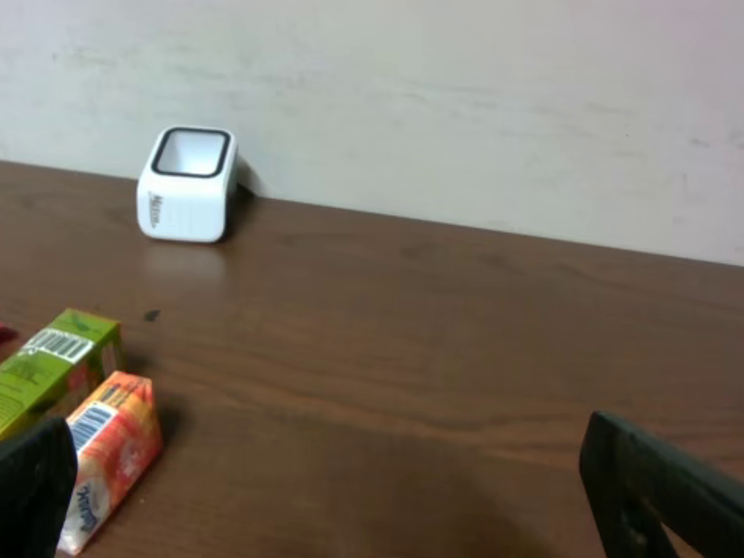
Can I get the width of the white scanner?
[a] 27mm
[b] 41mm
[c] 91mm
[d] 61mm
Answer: c
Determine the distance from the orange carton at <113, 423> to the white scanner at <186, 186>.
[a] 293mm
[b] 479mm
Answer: a
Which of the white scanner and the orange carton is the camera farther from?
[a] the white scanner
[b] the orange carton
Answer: a
